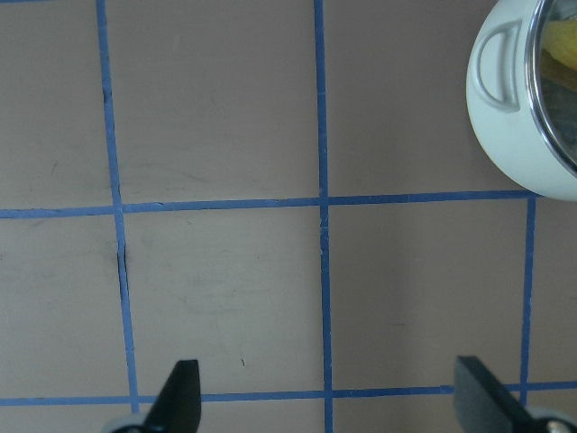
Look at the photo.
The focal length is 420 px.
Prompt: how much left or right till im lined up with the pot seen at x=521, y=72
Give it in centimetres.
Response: right: 17.7

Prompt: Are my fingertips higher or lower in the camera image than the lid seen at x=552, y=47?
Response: lower

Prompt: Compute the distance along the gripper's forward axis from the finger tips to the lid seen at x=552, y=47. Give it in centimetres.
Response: 25.1

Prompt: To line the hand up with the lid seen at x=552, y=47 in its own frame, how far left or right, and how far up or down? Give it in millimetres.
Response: right: 234 / up: 193

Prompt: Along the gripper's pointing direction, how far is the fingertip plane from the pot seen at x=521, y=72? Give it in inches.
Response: 7.8

